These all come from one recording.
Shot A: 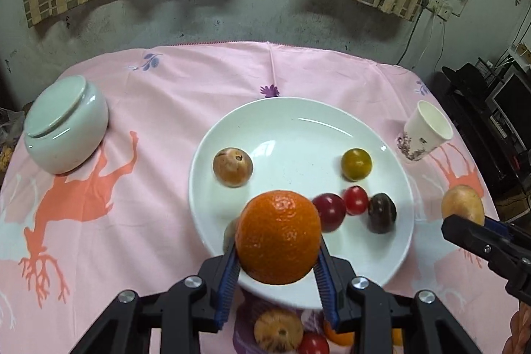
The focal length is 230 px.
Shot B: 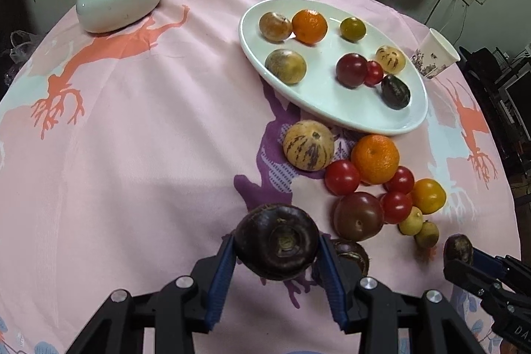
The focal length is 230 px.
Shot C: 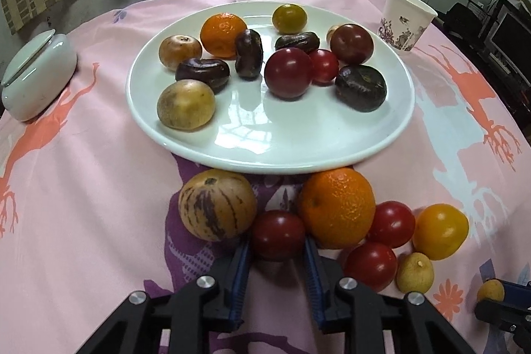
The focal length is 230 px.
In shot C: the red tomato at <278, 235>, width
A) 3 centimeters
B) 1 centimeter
A
